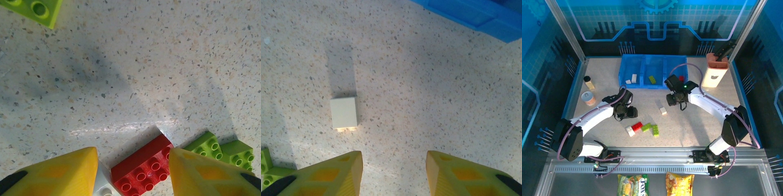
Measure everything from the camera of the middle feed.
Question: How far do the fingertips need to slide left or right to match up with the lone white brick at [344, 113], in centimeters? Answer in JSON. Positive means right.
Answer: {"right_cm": -6.1}

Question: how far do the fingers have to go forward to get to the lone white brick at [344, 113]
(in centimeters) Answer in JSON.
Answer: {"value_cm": 10.3}

